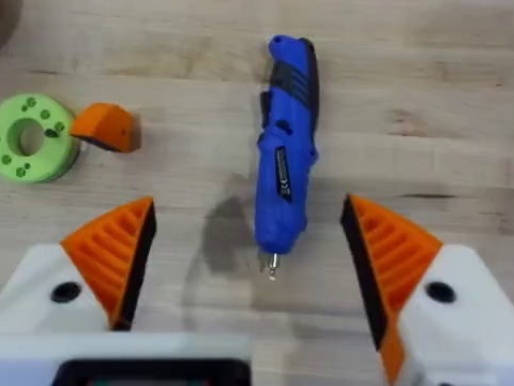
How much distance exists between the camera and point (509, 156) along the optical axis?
394 millimetres

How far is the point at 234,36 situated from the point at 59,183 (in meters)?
0.233

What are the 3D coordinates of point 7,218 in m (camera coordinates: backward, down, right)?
(-0.388, 0.027, -0.252)

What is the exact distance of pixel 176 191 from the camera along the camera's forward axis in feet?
1.282

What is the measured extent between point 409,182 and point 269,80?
17.3cm

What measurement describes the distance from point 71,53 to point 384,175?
1.120 ft

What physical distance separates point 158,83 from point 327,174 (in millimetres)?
194

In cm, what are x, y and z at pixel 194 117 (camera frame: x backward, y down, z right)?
(-39.5, -7.7, -6.4)

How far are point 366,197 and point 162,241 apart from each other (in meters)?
0.206

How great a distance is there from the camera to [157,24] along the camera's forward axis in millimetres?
400

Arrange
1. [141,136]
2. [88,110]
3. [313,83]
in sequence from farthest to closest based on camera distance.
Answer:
1. [141,136]
2. [313,83]
3. [88,110]

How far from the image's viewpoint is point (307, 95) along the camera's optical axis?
1.184 feet

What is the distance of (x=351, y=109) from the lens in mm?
397

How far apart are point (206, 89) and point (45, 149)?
6.61 inches

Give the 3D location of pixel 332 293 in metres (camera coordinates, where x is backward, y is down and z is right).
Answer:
(-0.386, 0.098, 0.073)

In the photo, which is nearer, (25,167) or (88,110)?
(88,110)

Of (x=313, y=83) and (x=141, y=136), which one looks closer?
(x=313, y=83)

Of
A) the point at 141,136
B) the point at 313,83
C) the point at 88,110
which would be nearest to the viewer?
the point at 88,110

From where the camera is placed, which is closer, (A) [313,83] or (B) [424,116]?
(A) [313,83]

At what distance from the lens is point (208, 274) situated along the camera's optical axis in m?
0.387

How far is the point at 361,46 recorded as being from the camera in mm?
400

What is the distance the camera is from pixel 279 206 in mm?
346

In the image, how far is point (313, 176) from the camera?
15.44 inches
